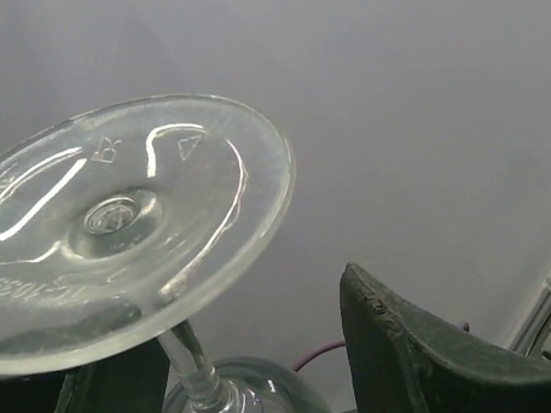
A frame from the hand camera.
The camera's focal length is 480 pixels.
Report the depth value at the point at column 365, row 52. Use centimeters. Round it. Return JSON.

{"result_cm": 67}

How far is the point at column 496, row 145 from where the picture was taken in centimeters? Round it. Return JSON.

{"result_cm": 72}

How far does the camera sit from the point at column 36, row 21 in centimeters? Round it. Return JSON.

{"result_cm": 66}

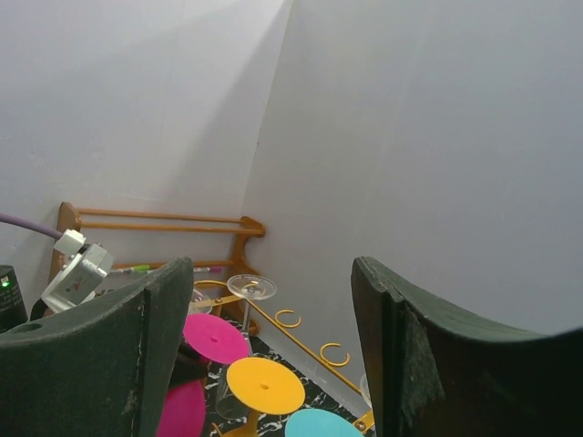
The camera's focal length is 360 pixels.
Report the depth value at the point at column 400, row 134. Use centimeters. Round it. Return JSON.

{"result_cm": 78}

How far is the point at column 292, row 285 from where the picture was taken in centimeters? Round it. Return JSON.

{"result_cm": 97}

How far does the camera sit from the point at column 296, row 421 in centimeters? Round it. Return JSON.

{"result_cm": 29}

